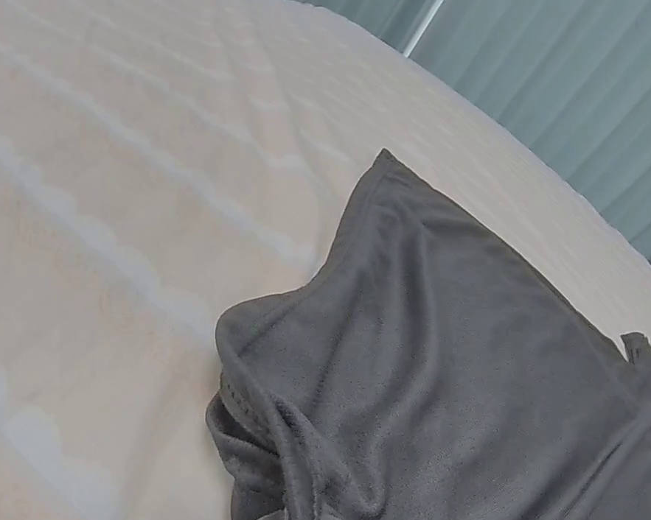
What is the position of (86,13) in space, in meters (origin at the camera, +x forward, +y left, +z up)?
(0.349, 0.255, 0.285)

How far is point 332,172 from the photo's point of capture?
0.311 meters

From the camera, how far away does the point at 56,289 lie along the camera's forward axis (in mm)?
132

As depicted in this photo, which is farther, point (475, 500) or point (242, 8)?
point (242, 8)

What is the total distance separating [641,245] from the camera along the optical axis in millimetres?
1488

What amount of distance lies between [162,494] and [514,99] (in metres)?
1.744

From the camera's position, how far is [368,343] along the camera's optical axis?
0.603 ft

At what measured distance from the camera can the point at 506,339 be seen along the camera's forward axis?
25.8 centimetres

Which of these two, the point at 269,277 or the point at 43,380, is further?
the point at 269,277

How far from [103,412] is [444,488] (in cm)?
14.2

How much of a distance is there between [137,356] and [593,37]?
1791mm

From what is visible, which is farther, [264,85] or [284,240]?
[264,85]

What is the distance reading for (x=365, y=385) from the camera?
0.537 ft

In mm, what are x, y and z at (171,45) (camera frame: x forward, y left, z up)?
(373, 159, 235)

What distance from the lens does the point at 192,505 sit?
0.103m

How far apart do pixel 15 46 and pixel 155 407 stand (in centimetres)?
33.5

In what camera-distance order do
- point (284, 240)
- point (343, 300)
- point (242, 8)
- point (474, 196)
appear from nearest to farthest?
point (343, 300), point (284, 240), point (474, 196), point (242, 8)

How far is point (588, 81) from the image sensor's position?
4.274 feet

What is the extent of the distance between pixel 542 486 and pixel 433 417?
0.084 meters

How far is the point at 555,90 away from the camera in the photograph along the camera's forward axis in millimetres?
1371

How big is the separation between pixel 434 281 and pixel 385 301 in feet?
0.192

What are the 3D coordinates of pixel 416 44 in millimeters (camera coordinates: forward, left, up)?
(1496, -379, 895)

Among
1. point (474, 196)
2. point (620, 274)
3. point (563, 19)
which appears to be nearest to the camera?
point (474, 196)
